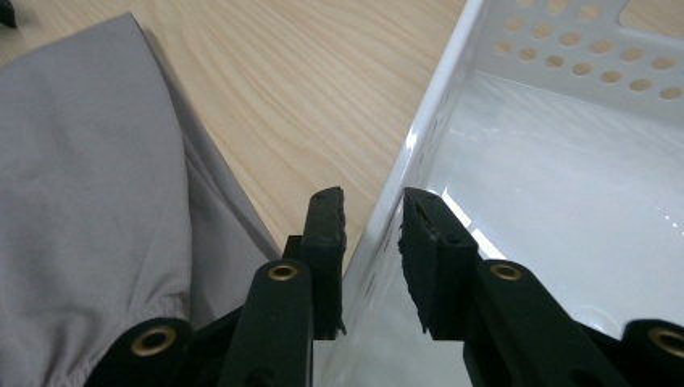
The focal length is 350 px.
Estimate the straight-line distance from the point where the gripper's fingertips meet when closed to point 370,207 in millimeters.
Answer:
77

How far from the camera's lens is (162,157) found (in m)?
0.204

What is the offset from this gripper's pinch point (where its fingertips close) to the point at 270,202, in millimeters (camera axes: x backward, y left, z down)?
(-80, 48, -1)

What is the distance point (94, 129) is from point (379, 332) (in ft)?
0.673

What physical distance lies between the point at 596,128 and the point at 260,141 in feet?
0.635

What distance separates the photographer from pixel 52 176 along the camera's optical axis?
0.202 metres

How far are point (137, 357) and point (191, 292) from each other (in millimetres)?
128

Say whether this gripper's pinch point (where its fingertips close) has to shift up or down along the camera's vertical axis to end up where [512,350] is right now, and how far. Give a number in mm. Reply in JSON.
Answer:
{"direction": "down", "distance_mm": 18}

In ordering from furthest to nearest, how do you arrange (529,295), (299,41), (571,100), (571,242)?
(299,41) > (571,100) > (571,242) > (529,295)

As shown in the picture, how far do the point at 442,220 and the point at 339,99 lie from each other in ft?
0.502

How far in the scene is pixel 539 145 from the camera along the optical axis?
0.196m

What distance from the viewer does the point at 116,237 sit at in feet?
0.611

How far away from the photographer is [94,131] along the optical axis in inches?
8.38

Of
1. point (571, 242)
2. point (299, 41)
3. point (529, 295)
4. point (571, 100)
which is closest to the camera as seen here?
point (529, 295)

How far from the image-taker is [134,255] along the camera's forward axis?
0.182 meters

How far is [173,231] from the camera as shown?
0.187m

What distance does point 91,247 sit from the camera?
18.4cm

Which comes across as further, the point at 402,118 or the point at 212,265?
the point at 402,118

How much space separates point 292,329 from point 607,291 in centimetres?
17.6

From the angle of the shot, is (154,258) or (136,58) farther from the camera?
(136,58)

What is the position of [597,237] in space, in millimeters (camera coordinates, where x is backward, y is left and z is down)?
(-176, -130, 23)

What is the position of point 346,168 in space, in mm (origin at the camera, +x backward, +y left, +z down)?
(-199, -3, -14)

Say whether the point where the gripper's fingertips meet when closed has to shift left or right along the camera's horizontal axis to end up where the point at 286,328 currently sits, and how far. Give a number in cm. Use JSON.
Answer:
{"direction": "left", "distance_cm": 1.8}

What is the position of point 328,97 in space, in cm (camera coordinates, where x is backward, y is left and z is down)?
(-22.0, 0.8, -6.0)

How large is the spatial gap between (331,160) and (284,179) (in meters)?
0.029

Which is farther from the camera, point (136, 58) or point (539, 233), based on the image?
point (136, 58)

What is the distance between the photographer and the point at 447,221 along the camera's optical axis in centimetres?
8.3
